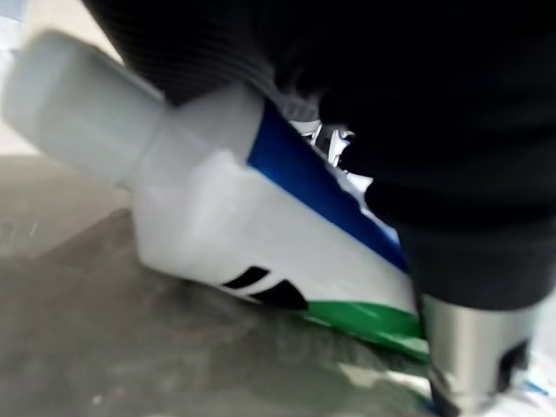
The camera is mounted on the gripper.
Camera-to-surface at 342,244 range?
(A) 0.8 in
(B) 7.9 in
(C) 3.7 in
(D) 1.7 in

C

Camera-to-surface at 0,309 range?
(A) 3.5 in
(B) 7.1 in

A

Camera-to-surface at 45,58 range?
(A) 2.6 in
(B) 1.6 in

A

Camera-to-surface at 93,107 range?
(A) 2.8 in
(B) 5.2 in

A

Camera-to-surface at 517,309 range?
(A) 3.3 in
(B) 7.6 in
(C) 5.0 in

A

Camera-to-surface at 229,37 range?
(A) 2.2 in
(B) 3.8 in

B

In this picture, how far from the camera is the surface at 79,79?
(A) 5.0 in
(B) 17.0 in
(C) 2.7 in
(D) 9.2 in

C

